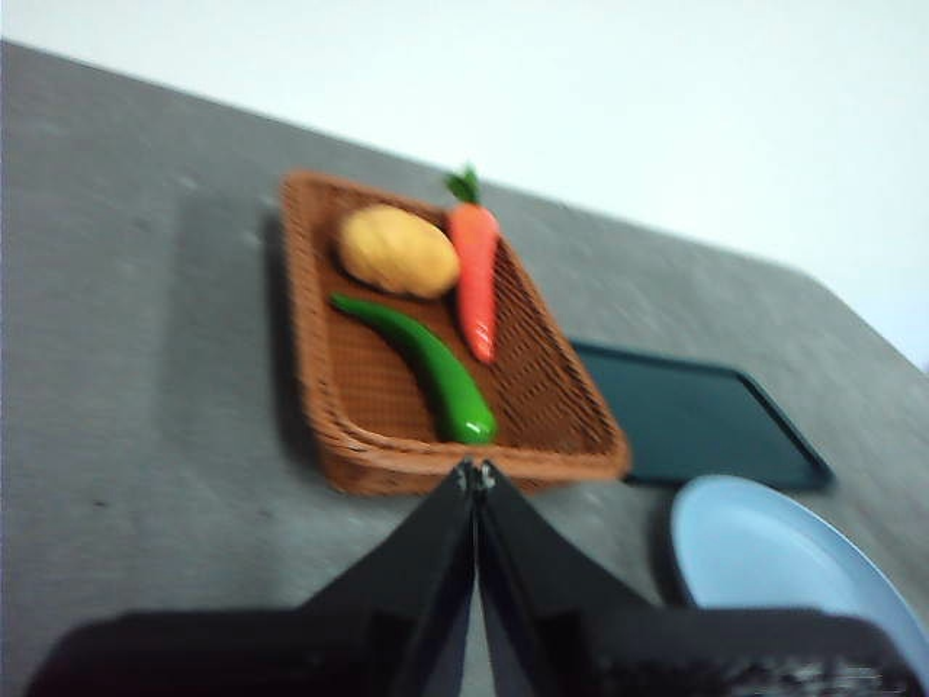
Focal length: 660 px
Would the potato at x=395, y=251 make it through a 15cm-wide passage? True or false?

true

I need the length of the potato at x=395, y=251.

9.7cm

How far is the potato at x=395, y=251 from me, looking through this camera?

47.8cm

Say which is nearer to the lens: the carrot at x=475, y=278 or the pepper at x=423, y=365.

the pepper

